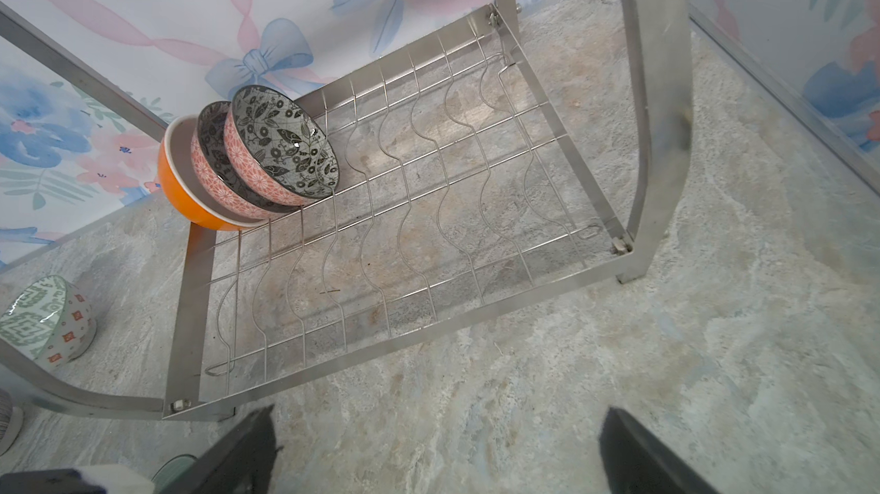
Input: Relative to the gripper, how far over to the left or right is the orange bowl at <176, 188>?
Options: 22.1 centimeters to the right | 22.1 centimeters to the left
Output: 22.1 centimeters to the left
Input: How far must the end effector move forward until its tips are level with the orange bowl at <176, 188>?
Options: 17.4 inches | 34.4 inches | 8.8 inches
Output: 8.8 inches
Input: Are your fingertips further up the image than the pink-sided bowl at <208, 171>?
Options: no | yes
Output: no
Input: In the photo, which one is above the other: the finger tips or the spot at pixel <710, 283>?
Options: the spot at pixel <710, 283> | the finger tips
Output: the spot at pixel <710, 283>
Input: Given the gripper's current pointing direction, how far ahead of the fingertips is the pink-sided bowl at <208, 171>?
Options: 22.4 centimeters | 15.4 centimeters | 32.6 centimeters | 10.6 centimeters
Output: 22.4 centimeters
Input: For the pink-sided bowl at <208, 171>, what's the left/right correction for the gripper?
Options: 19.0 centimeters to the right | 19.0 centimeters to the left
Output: 19.0 centimeters to the left
